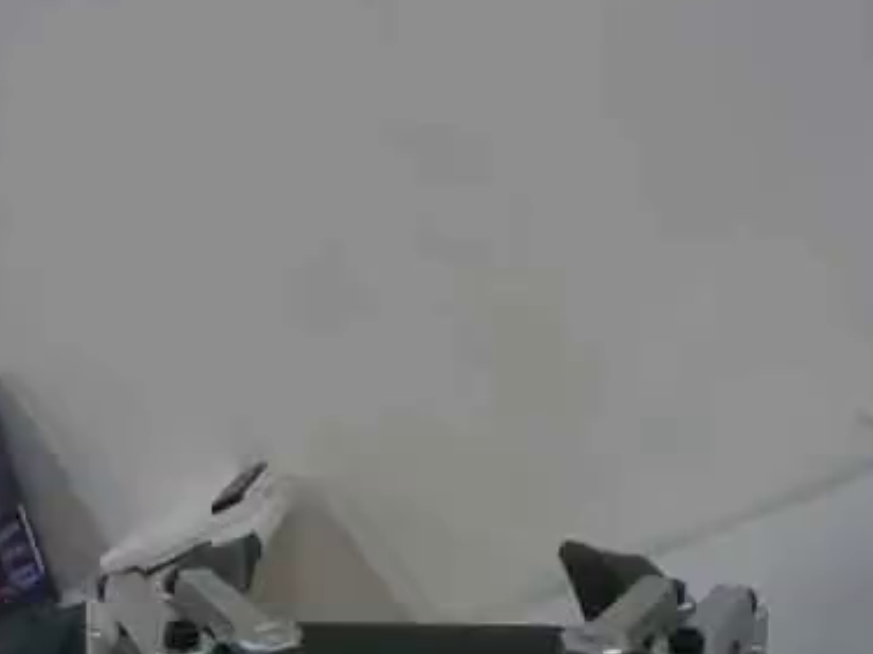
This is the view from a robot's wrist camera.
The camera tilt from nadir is 82 degrees.
